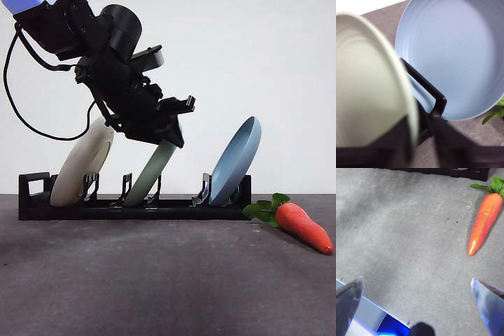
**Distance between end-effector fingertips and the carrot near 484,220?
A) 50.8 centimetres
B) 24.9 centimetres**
B

